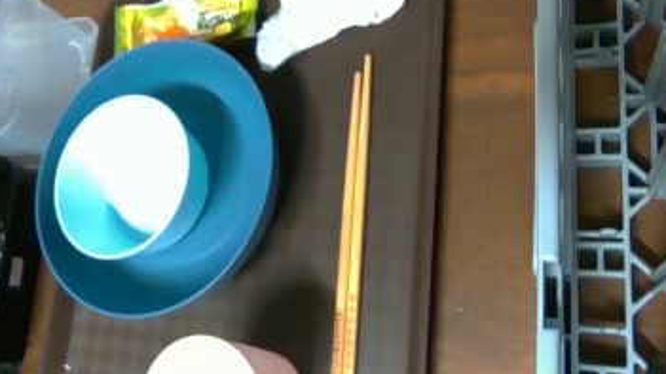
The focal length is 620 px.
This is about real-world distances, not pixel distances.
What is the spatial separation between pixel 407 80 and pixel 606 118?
0.13 m

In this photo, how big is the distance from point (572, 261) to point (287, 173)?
20.3cm

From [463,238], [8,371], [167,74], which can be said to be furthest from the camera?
[167,74]

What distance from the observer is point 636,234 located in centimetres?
34.6

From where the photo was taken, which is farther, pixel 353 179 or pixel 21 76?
pixel 21 76

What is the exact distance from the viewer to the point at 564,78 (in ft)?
1.05

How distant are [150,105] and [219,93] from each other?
0.179 ft

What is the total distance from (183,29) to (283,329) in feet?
0.83

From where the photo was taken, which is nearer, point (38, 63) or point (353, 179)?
point (353, 179)

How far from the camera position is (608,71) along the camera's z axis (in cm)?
37.3

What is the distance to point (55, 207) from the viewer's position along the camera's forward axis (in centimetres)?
44.9

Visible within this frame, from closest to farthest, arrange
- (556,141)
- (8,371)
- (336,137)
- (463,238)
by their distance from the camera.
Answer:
(8,371) → (556,141) → (463,238) → (336,137)

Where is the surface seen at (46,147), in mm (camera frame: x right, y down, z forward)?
(-220, -31, 468)

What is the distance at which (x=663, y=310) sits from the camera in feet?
1.10

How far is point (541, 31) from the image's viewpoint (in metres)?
0.30

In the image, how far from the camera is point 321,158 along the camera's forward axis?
0.44 metres

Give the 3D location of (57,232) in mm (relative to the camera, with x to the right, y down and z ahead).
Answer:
(-206, 34, 455)

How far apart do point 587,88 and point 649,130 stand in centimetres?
4.4

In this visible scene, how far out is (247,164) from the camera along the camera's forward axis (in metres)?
0.45

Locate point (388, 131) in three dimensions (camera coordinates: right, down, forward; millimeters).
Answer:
(37, -38, 422)

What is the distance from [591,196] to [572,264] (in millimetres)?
53

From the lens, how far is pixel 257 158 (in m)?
0.44

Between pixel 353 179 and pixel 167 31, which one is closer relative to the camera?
pixel 353 179
